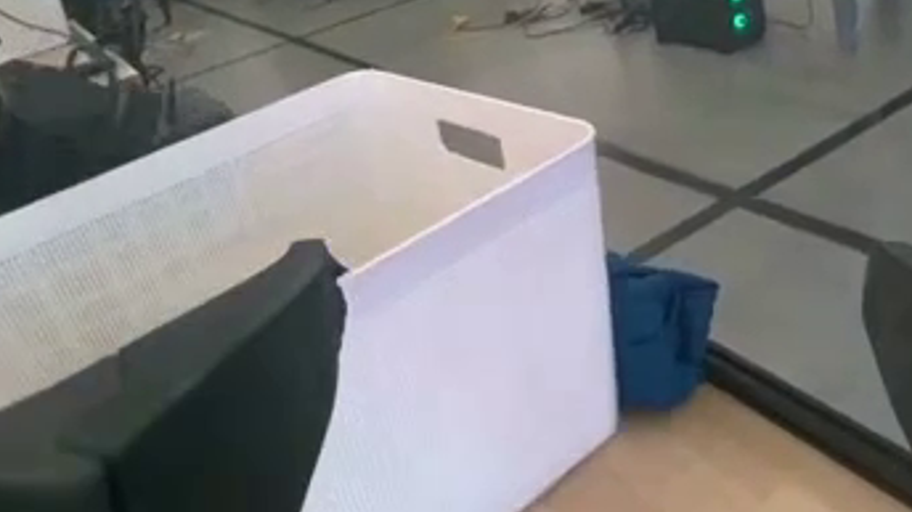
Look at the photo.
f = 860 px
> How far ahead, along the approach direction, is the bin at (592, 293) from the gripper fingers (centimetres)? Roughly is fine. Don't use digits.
thirty-seven centimetres
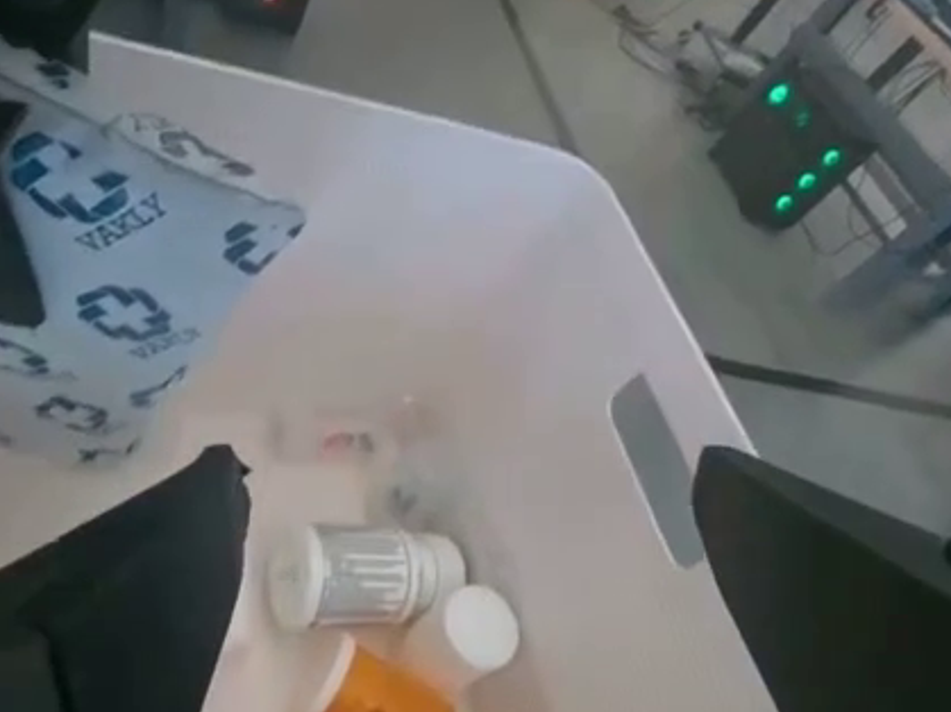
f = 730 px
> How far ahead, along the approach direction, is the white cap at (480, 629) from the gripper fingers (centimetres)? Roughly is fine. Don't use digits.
eighteen centimetres
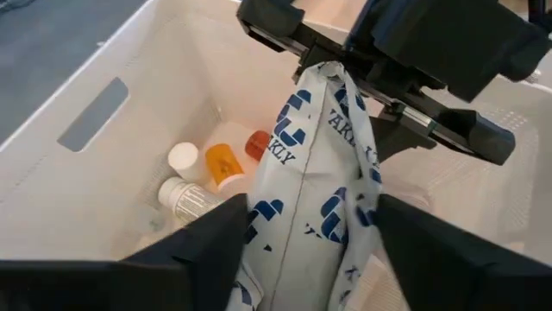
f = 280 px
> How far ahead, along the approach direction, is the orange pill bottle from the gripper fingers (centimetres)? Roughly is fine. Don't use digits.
twenty-eight centimetres
